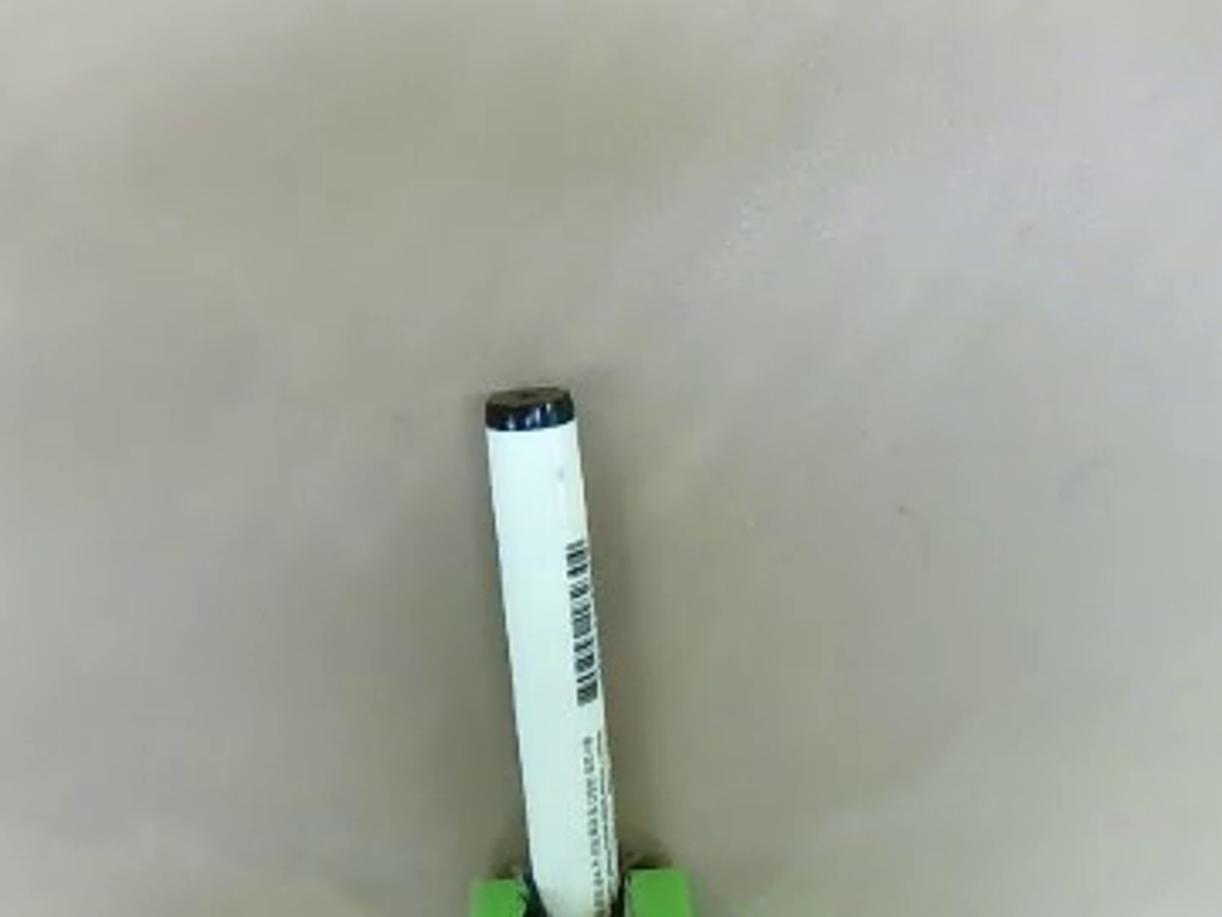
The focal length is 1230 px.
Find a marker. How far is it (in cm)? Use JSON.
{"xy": [534, 466], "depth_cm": 13.0}
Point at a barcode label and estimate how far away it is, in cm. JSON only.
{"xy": [582, 551], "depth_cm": 13.5}
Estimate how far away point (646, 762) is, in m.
0.150
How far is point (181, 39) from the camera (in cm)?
12.4
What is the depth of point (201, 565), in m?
0.145
